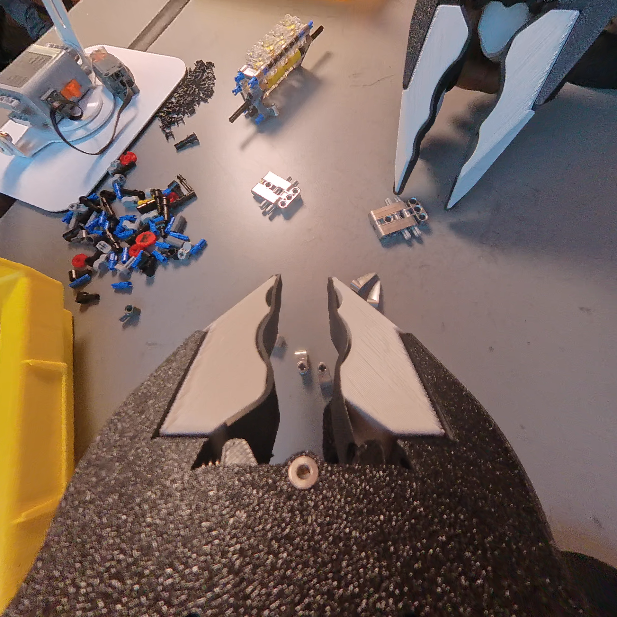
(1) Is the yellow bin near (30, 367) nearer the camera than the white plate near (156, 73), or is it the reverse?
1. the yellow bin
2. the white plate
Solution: 1. the yellow bin
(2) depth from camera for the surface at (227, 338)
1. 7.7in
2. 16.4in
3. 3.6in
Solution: 3. 3.6in
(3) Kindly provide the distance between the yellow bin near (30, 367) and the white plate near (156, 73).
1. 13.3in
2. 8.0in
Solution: 1. 13.3in
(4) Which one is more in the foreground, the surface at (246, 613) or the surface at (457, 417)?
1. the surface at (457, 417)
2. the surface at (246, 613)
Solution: 2. the surface at (246, 613)
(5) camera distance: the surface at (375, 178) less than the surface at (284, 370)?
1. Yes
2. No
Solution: 2. No
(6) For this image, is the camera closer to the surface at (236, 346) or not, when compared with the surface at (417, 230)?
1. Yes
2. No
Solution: 1. Yes
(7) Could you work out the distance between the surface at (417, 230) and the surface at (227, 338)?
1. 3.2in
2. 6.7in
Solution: 2. 6.7in
